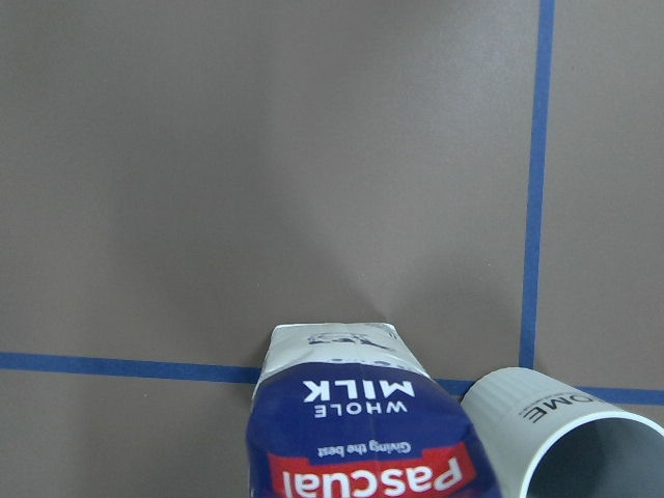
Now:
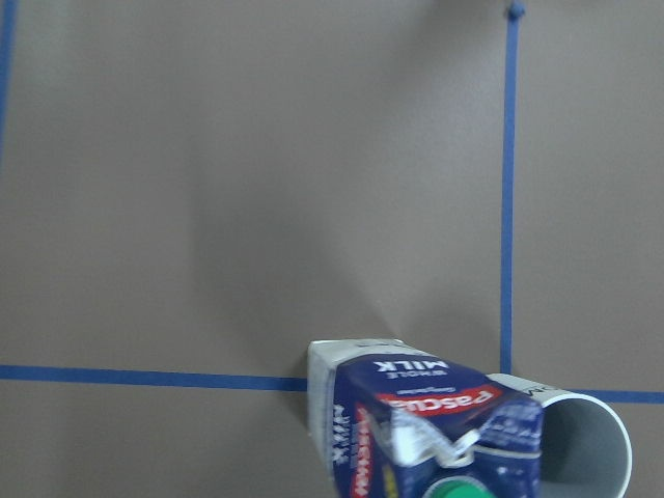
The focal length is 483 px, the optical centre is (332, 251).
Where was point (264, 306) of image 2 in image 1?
[215, 279]
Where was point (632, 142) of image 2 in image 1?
out of view
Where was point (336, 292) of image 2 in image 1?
[308, 262]
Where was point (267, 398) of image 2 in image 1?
[220, 392]
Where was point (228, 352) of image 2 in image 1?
[172, 335]
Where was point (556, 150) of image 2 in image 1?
[608, 77]
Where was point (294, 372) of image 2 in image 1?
[253, 361]
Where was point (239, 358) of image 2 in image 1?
[185, 343]
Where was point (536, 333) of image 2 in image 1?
[570, 317]
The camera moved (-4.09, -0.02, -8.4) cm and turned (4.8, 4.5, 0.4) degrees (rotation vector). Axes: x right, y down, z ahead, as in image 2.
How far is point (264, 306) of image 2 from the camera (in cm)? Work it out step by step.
In image 1: (215, 279)
Lens distortion: small
Corrected for the turn = (215, 279) rotated by (-4.8, -4.5, -0.4) degrees = (173, 322)
Shift in x = 173 - 264 = -91 px
Pixels from centre = 173 - 332 = -159 px
Depth = (focal length × move right - pixels from centre × move ahead) / shift = (483 × (-4.09) - (-159) × (-8.4)) / (-91) = (-1975.47 - 1335.6) / (-91) = -3311.07 / (-91) = 36.4 cm
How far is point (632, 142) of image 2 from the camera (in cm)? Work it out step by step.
In image 1: out of view, so can't triangulate
Depth ≈ 43.4 cm
